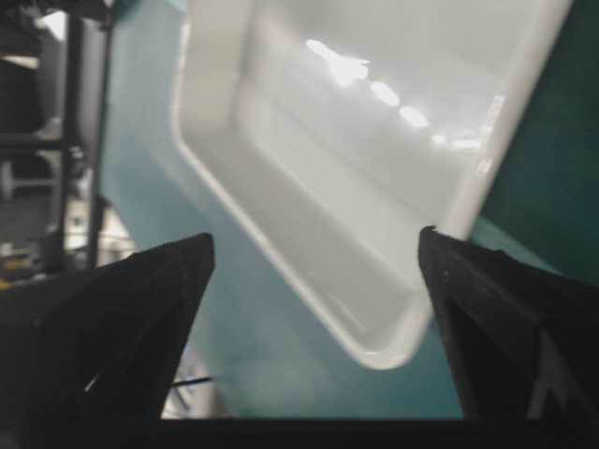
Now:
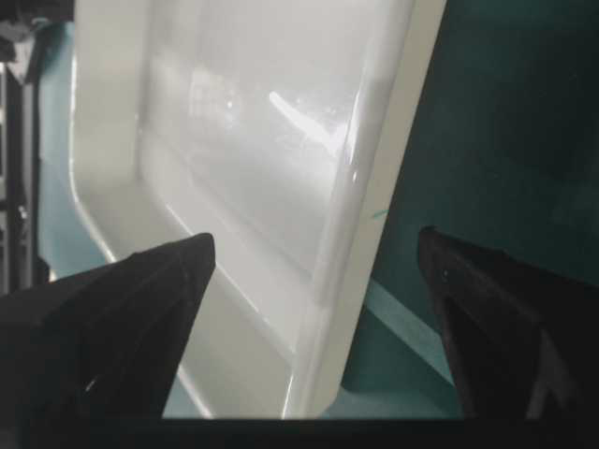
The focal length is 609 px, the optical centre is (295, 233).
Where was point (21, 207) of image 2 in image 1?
[75, 147]
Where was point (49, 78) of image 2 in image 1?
[124, 27]
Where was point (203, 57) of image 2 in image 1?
[318, 26]
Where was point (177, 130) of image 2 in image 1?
[282, 87]
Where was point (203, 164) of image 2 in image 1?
[310, 118]
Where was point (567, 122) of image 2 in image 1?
out of view
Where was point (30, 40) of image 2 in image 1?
out of view
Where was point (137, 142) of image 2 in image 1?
[233, 95]
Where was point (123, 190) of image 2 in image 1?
[219, 136]
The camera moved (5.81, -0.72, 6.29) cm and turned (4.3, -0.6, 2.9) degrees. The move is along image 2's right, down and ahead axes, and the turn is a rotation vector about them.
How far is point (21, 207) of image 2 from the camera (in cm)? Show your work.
Match in image 1: (75, 147)
Lens distortion: small
Corrected for the turn = (75, 147) rotated by (-4.3, 0.6, -2.9) degrees = (81, 204)
Disparity in x = 81 - 21 = 60 px
Pixels from centre = 81 - 295 = -214 px
Depth = (focal length * move right - pixels from centre * move ahead) / disparity = (609 * 5.81 - (-214) * 6.29) / 60 = (3538.29 - (-1346.06)) / 60 = 4884.35 / 60 = 81.4 cm
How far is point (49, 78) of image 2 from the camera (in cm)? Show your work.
Match in image 1: (124, 27)
Lens distortion: small
Corrected for the turn = (124, 27) rotated by (-4.3, 0.6, -2.9) degrees = (126, 86)
Disparity in x = 126 - 49 = 77 px
Pixels from centre = 126 - 295 = -169 px
Depth = (focal length * move right - pixels from centre * move ahead) / disparity = (609 * 5.81 - (-169) * 6.29) / 77 = (3538.29 - (-1063.01)) / 77 = 4601.3 / 77 = 59.8 cm
